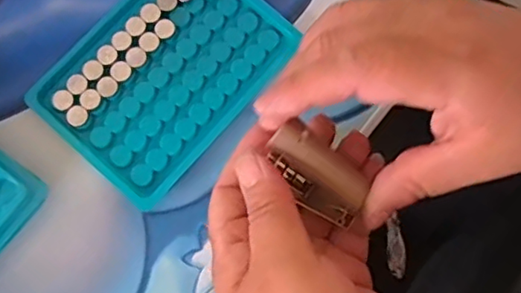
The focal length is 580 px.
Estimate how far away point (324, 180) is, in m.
0.252
